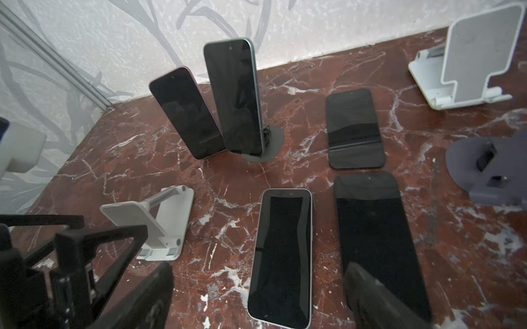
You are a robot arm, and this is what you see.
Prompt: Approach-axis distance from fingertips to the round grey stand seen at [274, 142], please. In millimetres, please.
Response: Approximately 253mm.

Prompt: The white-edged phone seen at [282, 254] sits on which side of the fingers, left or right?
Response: Easy: right.

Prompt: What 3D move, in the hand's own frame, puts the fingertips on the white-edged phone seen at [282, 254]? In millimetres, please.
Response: Shift 34mm to the right, 106mm down and 96mm forward.

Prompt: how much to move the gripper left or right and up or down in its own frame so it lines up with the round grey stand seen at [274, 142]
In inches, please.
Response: The sideways and vertical offset from the gripper's axis to the round grey stand seen at [274, 142] is 1.4in to the right and 1.1in down.

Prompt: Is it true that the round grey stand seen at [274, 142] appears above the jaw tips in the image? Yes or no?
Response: Yes.

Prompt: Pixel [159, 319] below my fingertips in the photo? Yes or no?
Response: Yes.

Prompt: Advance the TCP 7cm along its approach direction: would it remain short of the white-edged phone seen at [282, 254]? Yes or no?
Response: yes

